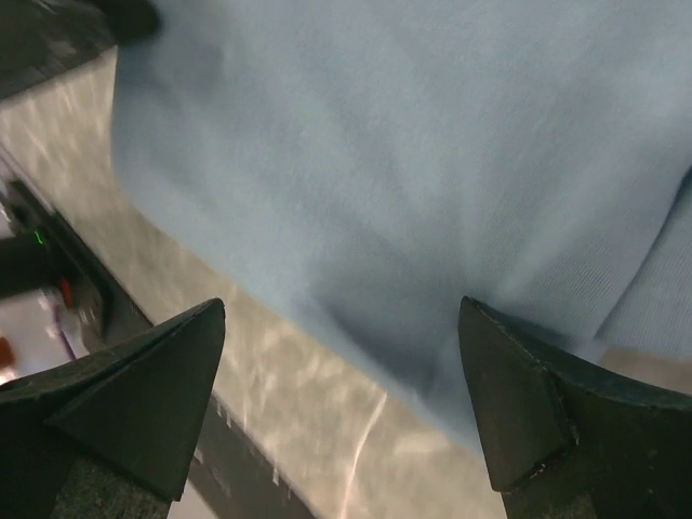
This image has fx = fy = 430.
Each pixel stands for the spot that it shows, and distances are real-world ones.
<question>What is the distance between pixel column 34, row 237 and pixel column 109, row 437, measured point to point? Reply in plain English.</question>
<answer>Somewhere around 40.9 centimeters.</answer>
<question>Find the depth of pixel column 109, row 437. Reply in plain English.</question>
<answer>Pixel column 109, row 437 sits about 8.1 centimeters away.</answer>
<question>Pixel column 40, row 104: less than 30 centimeters from camera? Answer yes or no.</question>
<answer>no</answer>
<question>Where along the depth axis is pixel column 427, row 48, counting from the camera? Reply in plain English.</question>
<answer>I'd estimate 14.2 centimeters.</answer>
